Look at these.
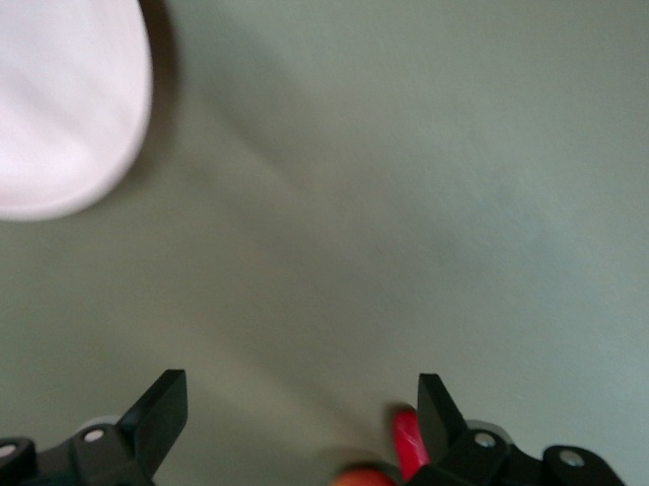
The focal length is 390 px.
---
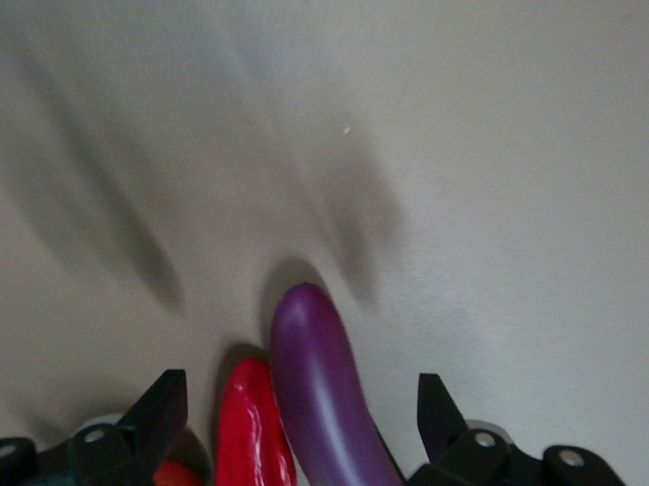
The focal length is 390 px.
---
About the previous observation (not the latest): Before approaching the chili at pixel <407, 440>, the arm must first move 3.1 in to the right and 4.7 in down.
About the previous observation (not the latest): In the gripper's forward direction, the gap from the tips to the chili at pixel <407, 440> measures 6.4 in.
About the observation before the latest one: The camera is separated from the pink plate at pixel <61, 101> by 8.9 in.
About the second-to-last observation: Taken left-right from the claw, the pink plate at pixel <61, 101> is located 5.7 in to the left.
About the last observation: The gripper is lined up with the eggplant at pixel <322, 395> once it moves 0.3 in to the right and 0.1 in up.
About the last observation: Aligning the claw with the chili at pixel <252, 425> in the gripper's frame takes 0.9 in to the left and 0.7 in down.
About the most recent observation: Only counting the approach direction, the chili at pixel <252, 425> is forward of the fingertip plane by 0.3 in.
